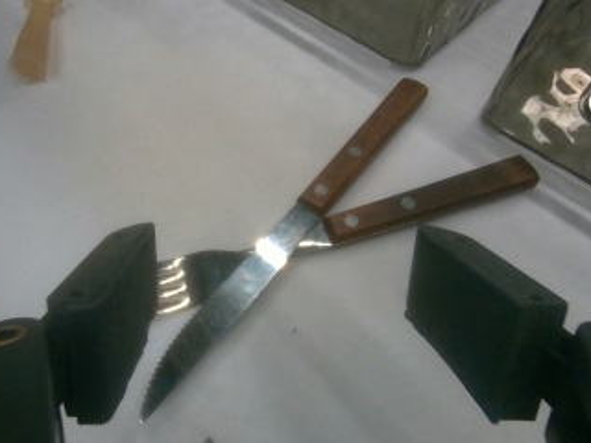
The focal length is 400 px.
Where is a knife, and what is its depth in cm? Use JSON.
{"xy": [226, 305], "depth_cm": 16.4}
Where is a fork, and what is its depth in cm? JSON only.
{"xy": [191, 274], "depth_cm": 17.7}
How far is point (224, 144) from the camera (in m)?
0.212
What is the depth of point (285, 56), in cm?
24.0
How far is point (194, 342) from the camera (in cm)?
15.9
